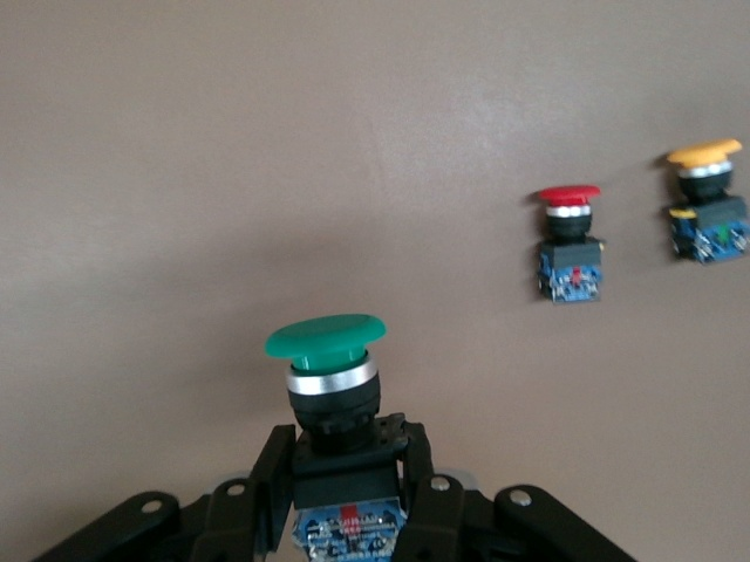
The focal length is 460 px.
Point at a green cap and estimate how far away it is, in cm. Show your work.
Location: (326, 344)
Opposite edges: (265, 350), (375, 340)
Size in pixels = √((375 - 265)² + (350 - 340)²) = 110 px
Physical size ≈ 3.5 cm
Distance = focal length × physical size / size in pixels = 460 × 3.5 / 110 = 14.6 cm
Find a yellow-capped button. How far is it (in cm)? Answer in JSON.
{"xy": [709, 152], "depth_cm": 28.8}
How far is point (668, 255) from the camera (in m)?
0.328
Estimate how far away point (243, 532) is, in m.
0.094
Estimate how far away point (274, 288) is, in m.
0.330
